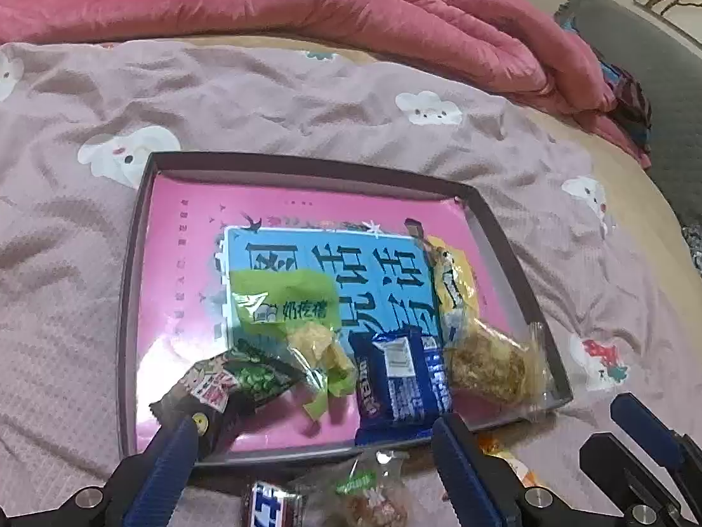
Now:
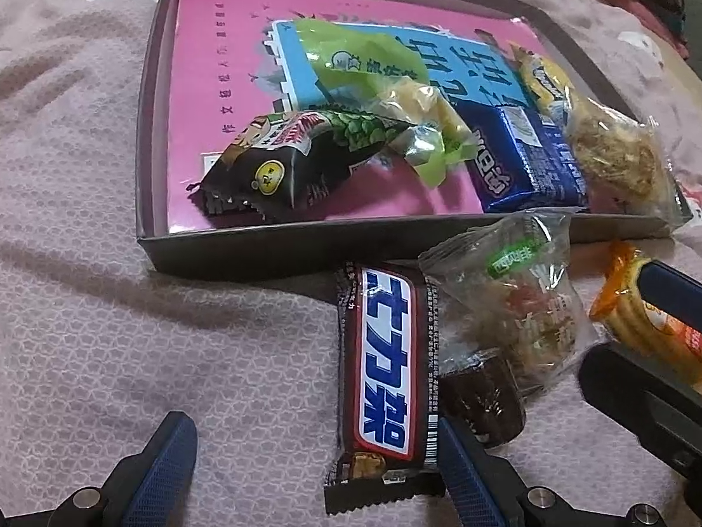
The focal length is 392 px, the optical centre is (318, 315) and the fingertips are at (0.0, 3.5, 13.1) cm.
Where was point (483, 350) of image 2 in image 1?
out of view
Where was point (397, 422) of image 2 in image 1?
out of view
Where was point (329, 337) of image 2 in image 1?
[234, 517]
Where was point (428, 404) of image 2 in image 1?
out of view
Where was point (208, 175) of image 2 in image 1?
[163, 400]
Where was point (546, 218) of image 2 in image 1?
[386, 453]
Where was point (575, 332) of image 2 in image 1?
[403, 524]
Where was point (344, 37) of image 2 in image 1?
[267, 286]
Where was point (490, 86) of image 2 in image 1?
[401, 292]
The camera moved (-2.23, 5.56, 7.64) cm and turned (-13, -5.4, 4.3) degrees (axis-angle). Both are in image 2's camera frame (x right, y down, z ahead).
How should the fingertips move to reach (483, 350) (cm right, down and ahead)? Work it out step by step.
Match in image 1: out of view, so can't triangulate
Depth ≈ 12.1 cm
Right of the camera ≈ 5.4 cm
Down from the camera ≈ 1.2 cm
From the fingertips = (right, down, depth) - fingertips = (5.4, 1.2, 12.1) - (0.0, 3.5, 13.1) = (5.4, -2.3, -1.0) cm
Would the fingertips close on that exact spot? no
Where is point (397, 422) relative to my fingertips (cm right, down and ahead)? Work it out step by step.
Match in image 1: out of view, so can't triangulate
Depth ≈ 11.1 cm
Right of the camera ≈ 2.3 cm
Down from the camera ≈ 3.2 cm
From the fingertips = (right, down, depth) - fingertips = (2.3, 3.2, 11.1) - (0.0, 3.5, 13.1) = (2.3, -0.3, -2.0) cm
Would the fingertips close on that exact spot? maybe
